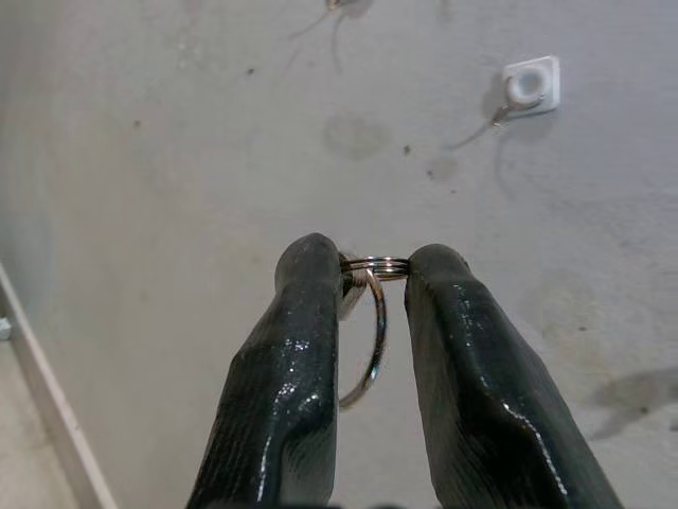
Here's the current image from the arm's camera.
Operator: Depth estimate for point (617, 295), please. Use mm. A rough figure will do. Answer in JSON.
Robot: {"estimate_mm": 310}
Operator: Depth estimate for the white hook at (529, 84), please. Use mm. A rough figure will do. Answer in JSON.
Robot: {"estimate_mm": 336}
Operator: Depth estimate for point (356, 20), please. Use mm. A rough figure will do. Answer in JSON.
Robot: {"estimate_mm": 430}
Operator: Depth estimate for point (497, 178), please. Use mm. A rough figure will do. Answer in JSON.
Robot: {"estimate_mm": 356}
